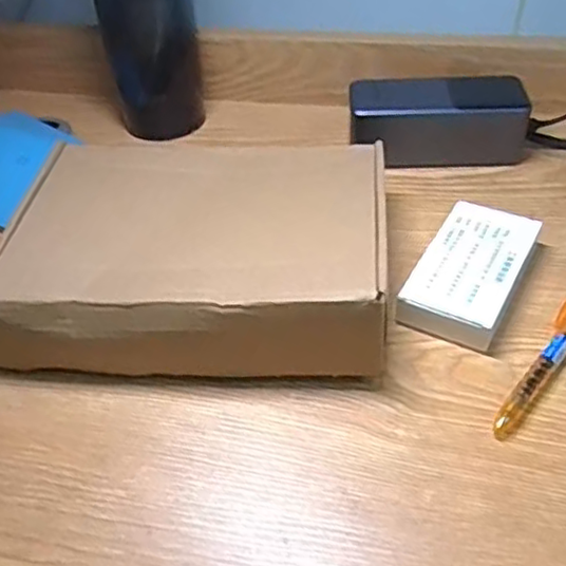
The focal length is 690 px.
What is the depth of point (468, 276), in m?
0.417
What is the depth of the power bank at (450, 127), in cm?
53.0
